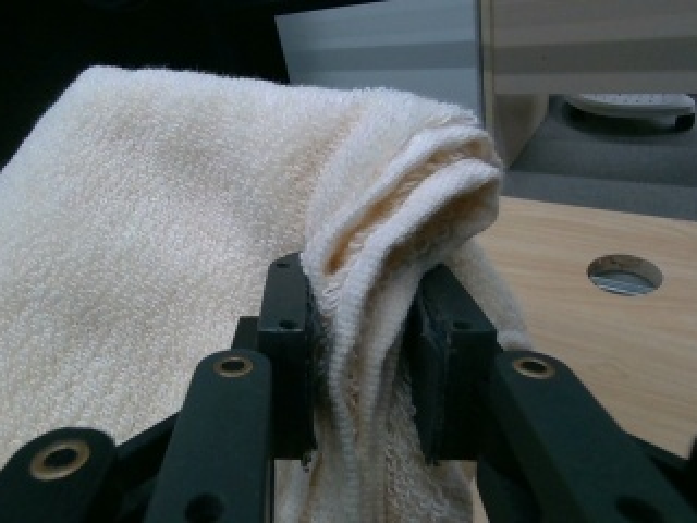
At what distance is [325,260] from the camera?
0.090m

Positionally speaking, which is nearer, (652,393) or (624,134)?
(652,393)

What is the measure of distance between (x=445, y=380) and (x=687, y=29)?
1390mm

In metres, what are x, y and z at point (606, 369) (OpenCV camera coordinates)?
(0.166, 0.070, 0.318)

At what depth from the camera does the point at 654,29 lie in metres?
1.147

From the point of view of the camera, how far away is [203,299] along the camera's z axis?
108 mm

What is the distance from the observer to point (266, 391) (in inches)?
2.56

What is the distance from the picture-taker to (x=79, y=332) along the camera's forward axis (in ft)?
0.336

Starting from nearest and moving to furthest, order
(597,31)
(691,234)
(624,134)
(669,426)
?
(669,426) < (691,234) < (597,31) < (624,134)

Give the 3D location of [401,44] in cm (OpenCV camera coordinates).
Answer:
(15.8, -65.2, 143.5)

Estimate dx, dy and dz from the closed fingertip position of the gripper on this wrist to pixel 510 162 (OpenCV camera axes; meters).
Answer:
(0.556, -0.349, 1.565)

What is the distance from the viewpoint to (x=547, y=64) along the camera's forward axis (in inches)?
51.30

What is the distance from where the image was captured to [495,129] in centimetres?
149.6

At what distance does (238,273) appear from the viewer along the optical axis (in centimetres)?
11.0

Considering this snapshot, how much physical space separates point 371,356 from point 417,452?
0.067 feet

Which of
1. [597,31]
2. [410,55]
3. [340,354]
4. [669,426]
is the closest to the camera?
[340,354]

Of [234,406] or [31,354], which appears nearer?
[234,406]

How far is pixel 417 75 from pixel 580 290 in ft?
4.083

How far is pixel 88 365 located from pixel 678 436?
306mm

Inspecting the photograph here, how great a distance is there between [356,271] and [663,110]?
6.289 feet

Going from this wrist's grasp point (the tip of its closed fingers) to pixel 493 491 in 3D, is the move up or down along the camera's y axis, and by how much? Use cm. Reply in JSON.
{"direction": "down", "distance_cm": 2.8}

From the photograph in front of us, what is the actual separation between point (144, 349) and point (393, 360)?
0.183 feet

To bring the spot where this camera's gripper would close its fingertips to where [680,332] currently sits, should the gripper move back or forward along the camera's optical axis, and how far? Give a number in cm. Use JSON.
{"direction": "forward", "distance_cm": 21.8}

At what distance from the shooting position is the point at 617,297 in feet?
1.194

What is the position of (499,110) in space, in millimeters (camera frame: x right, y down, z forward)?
(463, -467, 1493)

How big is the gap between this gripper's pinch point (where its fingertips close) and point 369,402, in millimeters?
34
